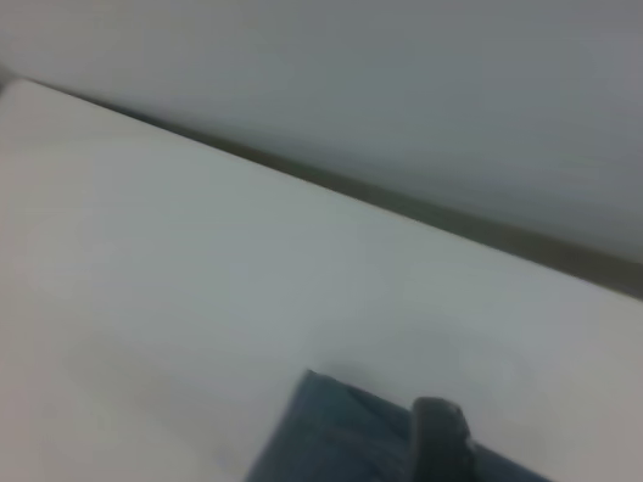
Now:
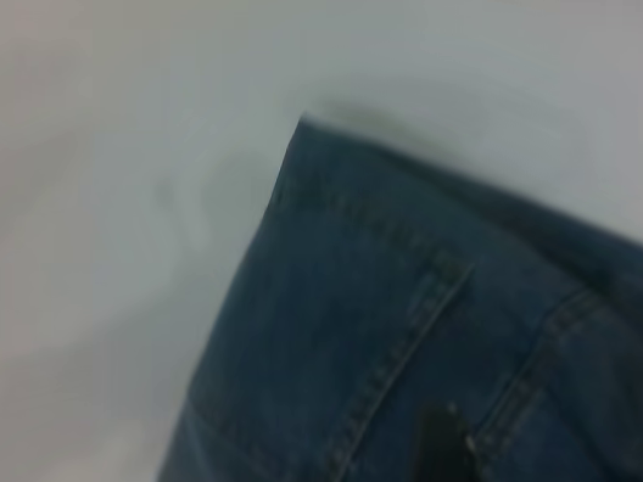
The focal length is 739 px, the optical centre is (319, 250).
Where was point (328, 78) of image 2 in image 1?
[335, 353]
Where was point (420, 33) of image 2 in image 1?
[403, 325]
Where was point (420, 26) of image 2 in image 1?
[403, 320]
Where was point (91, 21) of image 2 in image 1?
[163, 298]
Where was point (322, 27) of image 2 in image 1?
[333, 315]
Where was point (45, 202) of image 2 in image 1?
[108, 437]
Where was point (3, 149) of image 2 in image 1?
[79, 392]
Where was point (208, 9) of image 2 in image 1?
[251, 296]
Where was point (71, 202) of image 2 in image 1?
[129, 438]
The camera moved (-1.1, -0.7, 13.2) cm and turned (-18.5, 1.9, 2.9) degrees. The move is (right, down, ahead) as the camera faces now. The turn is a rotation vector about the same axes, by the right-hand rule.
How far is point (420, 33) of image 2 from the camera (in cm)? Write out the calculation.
In image 1: (403, 325)
Lens distortion: small
With the camera's turn undone = (403, 325) rotated by (18.5, -1.9, -2.9) degrees = (377, 80)
Shift in y = 80 - 33 = 47 px
Pixels from centre = 80 - 250 = -170 px
Depth = (focal length * move down - pixels from centre * move ahead) / shift = (739 * (-0.7) - (-170) * 13.2) / 47 = (-517.3 - (-2244)) / 47 = 1726.7 / 47 = 36.7 cm
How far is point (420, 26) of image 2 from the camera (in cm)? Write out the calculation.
In image 1: (403, 320)
Lens distortion: small
With the camera's turn undone = (403, 320) rotated by (18.5, -1.9, -2.9) degrees = (377, 75)
Shift in y = 75 - 26 = 49 px
Pixels from centre = 75 - 250 = -175 px
Depth = (focal length * move down - pixels from centre * move ahead) / shift = (739 * (-0.7) - (-175) * 13.2) / 49 = (-517.3 - (-2310)) / 49 = 1792.7 / 49 = 36.6 cm
